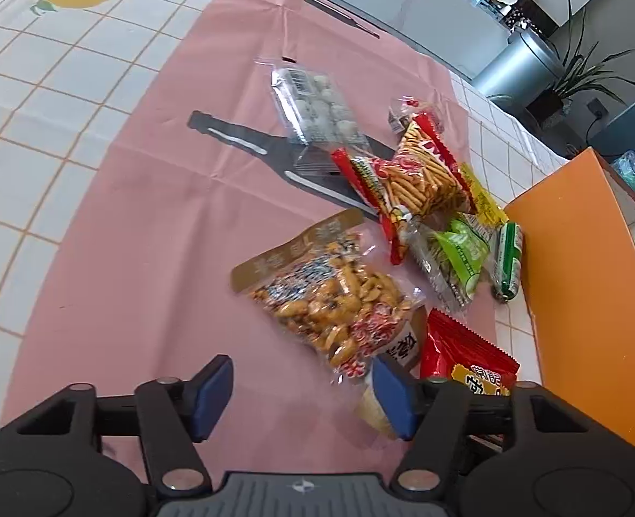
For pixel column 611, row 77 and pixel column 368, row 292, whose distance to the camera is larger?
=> pixel column 611, row 77
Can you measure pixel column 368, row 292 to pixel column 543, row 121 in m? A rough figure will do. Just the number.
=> 2.06
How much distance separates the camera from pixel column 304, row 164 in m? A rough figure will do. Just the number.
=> 0.26
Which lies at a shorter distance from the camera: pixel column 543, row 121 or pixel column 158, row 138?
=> pixel column 158, row 138
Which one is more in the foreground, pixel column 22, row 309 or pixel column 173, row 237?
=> pixel column 22, row 309
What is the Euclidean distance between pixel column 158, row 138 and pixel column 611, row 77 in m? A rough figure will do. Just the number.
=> 2.37
